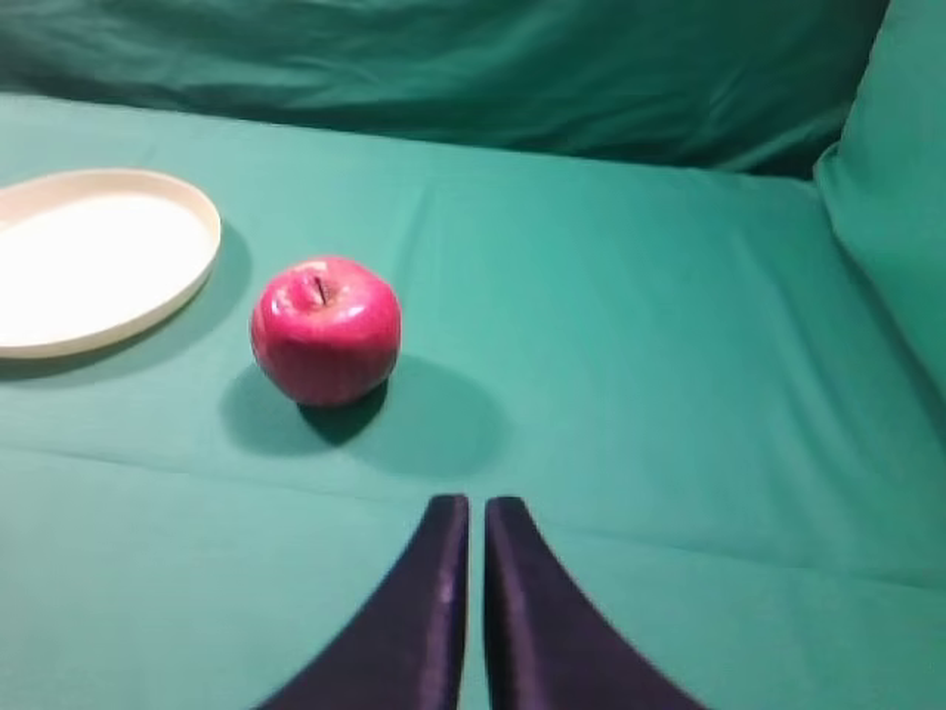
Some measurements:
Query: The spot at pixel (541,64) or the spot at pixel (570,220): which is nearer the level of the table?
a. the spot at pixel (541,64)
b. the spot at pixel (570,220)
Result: b
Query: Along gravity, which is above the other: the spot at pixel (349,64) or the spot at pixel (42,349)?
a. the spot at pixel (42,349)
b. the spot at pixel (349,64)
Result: b
